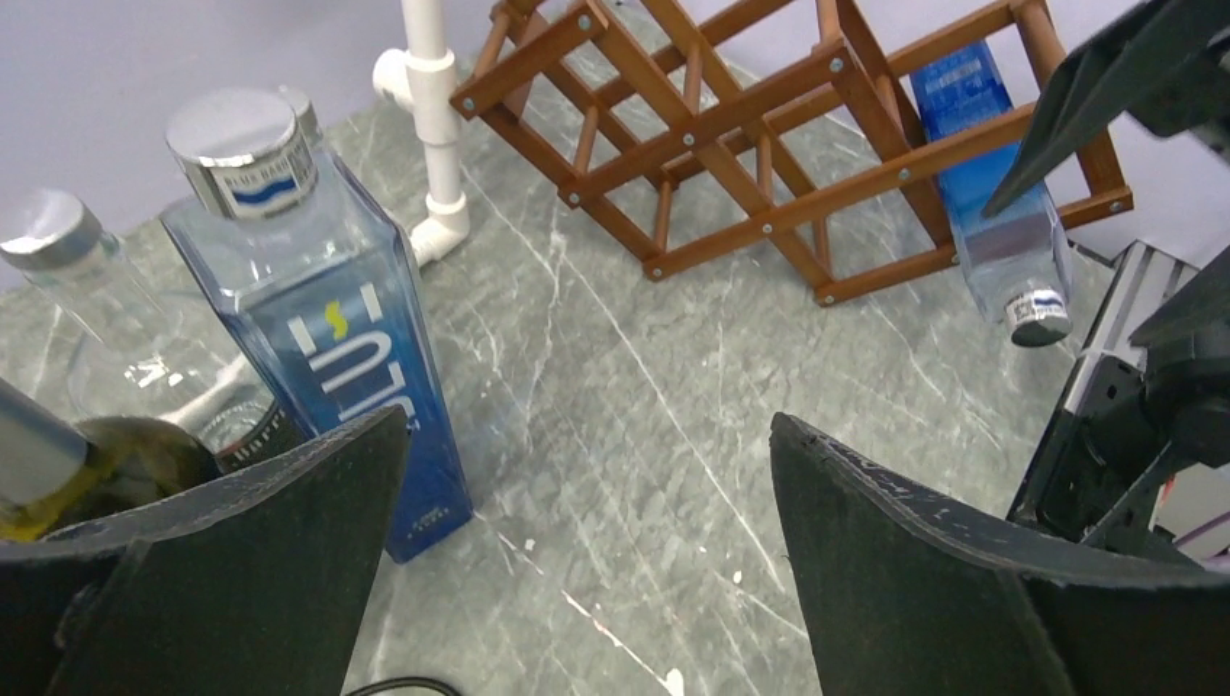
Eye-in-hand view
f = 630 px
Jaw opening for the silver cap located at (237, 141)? 0.032 m.
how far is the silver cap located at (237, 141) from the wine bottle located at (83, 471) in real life 0.126 m.
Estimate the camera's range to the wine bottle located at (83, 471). 0.205 m.
